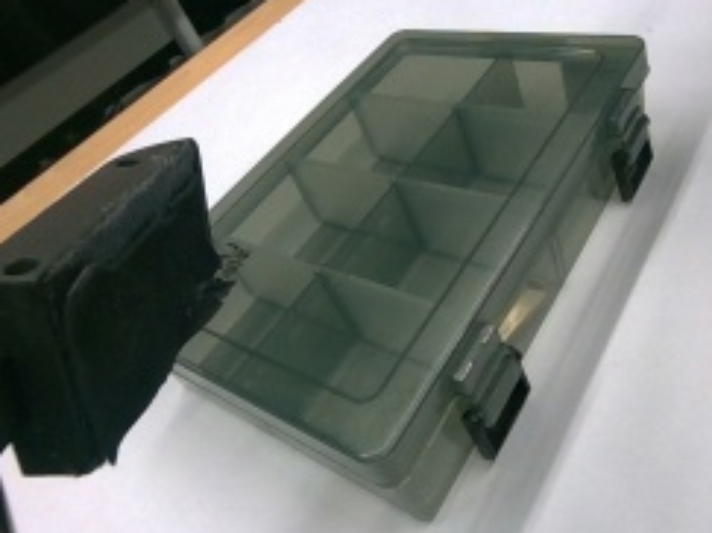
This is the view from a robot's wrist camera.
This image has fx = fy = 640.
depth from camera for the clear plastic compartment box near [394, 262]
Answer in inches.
10.4 inches.

